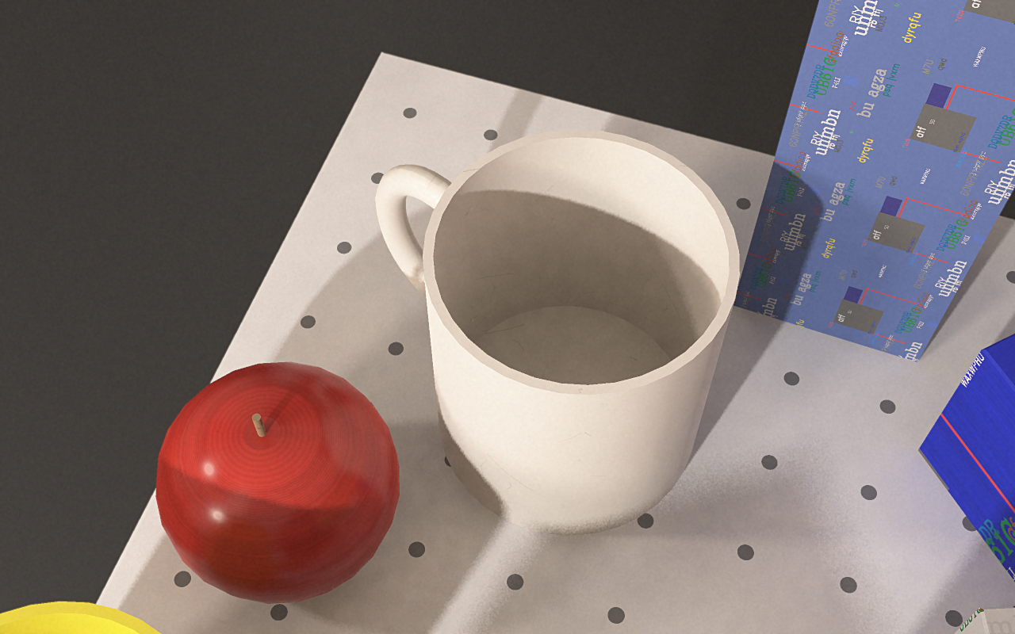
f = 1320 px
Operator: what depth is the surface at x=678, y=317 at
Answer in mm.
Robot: Its depth is about 447 mm.
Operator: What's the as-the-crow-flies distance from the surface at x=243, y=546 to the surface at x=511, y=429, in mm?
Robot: About 84 mm.
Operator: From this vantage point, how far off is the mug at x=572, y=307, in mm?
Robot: Around 482 mm.
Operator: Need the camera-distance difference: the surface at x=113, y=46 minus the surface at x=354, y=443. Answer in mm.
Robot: Around 969 mm deeper.
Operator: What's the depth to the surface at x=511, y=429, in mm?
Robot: Its depth is about 383 mm.
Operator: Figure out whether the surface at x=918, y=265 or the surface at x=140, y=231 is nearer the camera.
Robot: That's the surface at x=918, y=265.
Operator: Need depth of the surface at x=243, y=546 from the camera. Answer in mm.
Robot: 380 mm from the camera.
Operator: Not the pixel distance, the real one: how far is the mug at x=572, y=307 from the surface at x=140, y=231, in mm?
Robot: 849 mm
